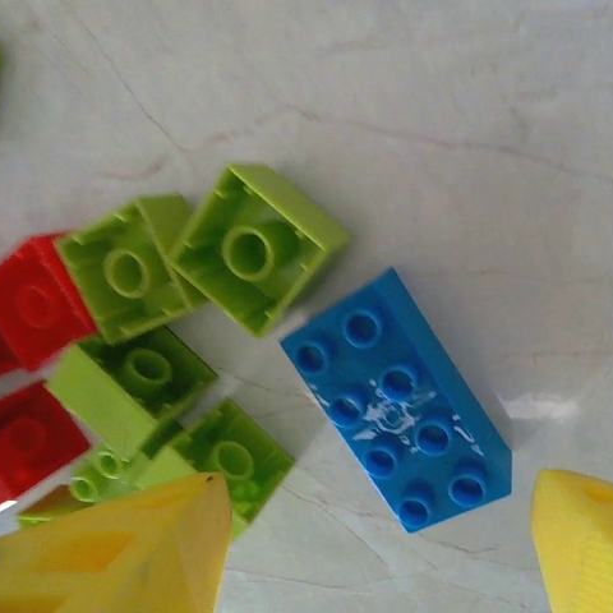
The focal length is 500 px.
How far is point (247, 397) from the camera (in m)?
0.161
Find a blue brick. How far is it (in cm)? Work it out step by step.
Position in the image: (396, 414)
Endpoints: (335, 304), (469, 512)
Size in the image = √((469 − 335)² + (512 − 304)²) = 247 px
True size ≈ 6.2 cm
Distance = focal length × true size ÷ size in the image = 500 × 6.2 ÷ 247 = 12.6 cm
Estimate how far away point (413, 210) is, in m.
0.131
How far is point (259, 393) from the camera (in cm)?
15.9
